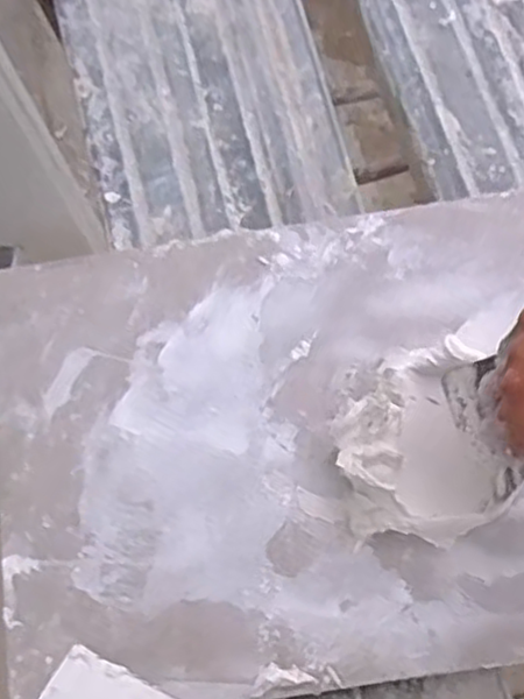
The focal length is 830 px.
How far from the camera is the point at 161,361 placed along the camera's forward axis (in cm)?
64.6

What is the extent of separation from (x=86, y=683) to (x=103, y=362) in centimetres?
33.9

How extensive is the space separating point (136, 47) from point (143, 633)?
491 mm

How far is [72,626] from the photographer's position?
0.572m

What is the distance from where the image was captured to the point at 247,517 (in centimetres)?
58.7

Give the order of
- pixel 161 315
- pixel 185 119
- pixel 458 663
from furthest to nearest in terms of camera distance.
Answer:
pixel 185 119
pixel 161 315
pixel 458 663

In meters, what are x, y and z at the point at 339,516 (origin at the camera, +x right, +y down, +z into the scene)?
(0.054, 0.118, 0.578)

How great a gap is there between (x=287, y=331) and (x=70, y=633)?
26.7 centimetres

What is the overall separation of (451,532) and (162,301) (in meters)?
0.280

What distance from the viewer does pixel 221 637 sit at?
55.6cm

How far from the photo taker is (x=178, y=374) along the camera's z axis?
0.639 metres

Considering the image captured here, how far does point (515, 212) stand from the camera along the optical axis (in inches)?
25.80

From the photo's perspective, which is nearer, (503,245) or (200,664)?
(200,664)

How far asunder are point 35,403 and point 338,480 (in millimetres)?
233

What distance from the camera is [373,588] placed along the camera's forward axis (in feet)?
1.824

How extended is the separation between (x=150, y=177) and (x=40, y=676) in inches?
15.63

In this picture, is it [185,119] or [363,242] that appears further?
[185,119]

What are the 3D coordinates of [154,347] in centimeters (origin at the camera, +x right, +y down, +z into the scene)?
(-7.9, 0.2, 65.1)

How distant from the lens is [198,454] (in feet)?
2.003

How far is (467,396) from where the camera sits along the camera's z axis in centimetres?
58.3

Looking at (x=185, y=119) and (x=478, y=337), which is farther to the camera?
(x=185, y=119)

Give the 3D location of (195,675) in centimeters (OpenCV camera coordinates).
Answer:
(-4.7, 22.1, 54.8)

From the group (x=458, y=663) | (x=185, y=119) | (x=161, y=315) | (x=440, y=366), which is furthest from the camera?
(x=185, y=119)
